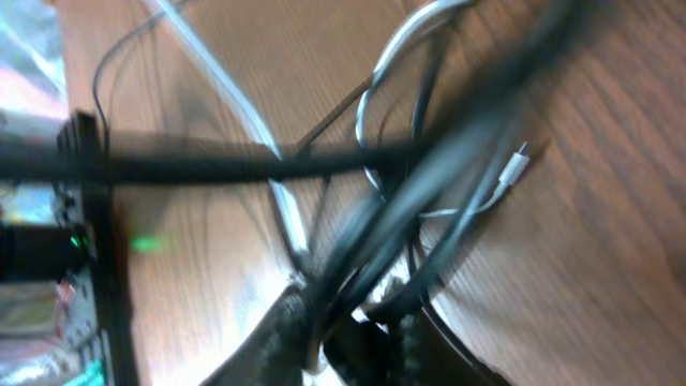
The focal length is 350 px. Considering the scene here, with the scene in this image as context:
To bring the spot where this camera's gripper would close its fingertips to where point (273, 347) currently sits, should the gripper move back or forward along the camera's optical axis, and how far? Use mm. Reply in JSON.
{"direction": "back", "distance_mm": 28}

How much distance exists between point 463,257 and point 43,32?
91.6 centimetres

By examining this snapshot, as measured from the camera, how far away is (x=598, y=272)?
16.2 centimetres

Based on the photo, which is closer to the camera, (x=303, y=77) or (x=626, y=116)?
(x=626, y=116)

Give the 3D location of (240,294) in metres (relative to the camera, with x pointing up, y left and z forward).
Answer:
(-0.083, 0.080, 0.279)

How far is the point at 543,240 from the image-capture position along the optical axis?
176mm

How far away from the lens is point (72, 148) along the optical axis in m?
0.449

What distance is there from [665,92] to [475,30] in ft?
0.331

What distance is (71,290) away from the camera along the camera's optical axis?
0.363 meters

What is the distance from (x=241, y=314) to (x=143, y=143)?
0.245 metres

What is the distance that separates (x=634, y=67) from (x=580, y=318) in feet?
0.410

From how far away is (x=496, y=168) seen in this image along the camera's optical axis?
0.635ft

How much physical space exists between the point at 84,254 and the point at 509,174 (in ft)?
1.352

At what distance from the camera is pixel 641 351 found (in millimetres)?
150

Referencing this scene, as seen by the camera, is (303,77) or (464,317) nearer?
(464,317)

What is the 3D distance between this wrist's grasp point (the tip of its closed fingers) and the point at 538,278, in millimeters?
129

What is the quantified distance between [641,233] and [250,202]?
0.822 ft

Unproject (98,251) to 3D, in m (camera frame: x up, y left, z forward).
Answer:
(-0.065, 0.261, 0.372)

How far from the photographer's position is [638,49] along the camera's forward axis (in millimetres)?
169

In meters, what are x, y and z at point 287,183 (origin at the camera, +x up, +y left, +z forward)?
(0.006, 0.040, 0.272)

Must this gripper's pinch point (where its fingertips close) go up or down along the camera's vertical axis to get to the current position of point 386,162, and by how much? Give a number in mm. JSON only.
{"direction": "up", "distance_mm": 54}

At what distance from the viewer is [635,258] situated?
0.157 m

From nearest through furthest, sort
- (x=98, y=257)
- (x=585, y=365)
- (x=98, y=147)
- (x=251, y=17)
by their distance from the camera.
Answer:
(x=585, y=365) → (x=251, y=17) → (x=98, y=257) → (x=98, y=147)

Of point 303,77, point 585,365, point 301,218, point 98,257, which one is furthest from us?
point 98,257

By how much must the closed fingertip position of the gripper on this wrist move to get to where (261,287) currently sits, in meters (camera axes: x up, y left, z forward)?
(-0.040, 0.061, 0.175)

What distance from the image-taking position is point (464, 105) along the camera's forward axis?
209mm

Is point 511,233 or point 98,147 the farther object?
point 98,147
